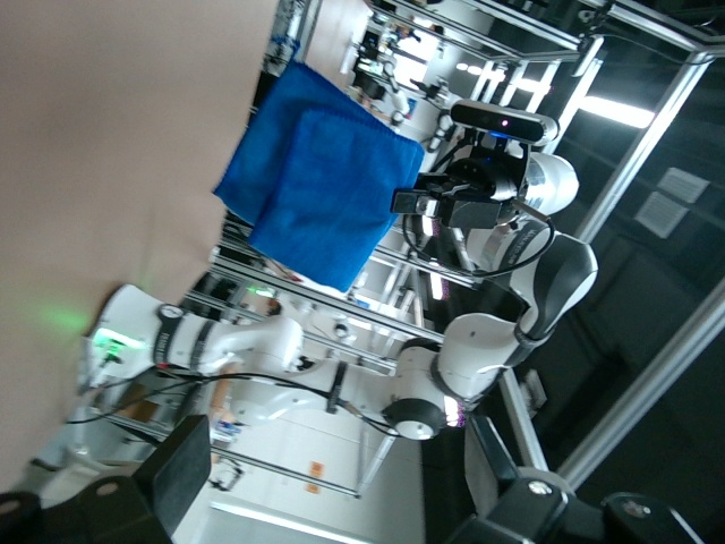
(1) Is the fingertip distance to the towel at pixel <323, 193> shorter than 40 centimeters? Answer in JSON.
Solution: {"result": true}
